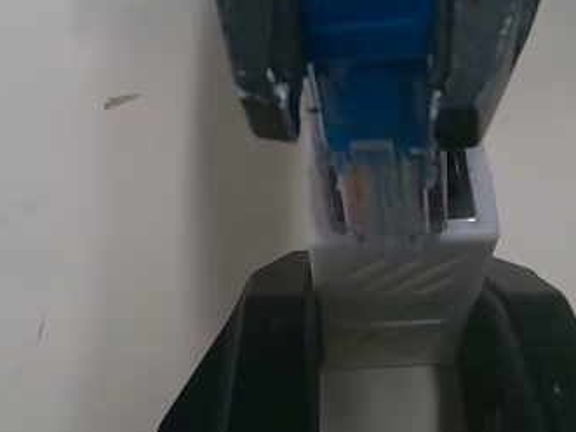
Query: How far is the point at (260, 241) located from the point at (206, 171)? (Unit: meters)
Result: approx 0.018m
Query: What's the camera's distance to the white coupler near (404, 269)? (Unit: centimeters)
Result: Roughly 7.4cm.
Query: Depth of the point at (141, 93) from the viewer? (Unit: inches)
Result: Depth: 5.4in.
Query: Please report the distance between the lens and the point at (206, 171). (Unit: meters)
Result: It's roughly 0.124m from the lens.
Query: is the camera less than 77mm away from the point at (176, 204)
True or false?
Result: False
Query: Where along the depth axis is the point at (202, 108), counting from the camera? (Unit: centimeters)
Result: The camera is 13.3cm from the point at (202, 108).
